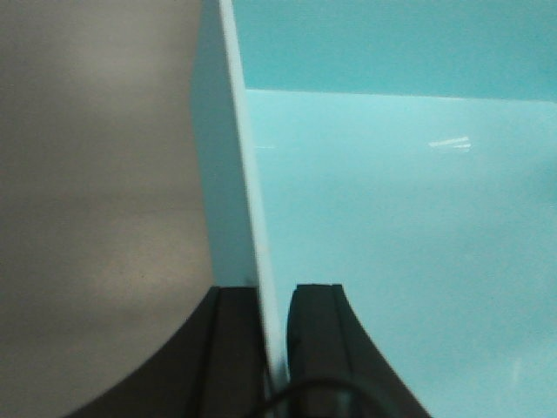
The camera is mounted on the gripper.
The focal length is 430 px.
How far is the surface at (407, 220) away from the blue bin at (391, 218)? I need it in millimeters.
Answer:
10 mm.
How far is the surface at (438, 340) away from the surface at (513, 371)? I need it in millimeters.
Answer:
47 mm.
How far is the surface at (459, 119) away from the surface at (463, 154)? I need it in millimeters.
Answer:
26 mm.
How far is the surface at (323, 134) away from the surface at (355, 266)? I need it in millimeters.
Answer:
78 mm.
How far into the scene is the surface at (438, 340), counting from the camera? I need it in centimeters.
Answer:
22 cm.
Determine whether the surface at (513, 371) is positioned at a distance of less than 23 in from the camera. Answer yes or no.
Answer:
Yes.
